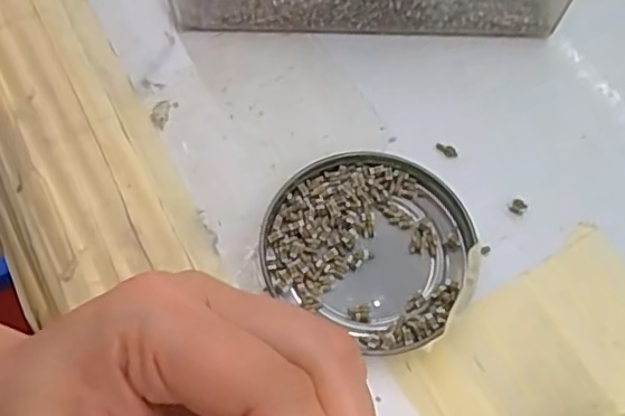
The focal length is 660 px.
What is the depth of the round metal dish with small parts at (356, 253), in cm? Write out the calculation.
Edges: (258, 253), (480, 253)
Physical size ~ 8.6 cm
Size in pixels = 480 - 258 = 222 px
Distance from the camera = focal length * physical size / size in pixels = 660 * 8.6 / 222 = 25.6 cm
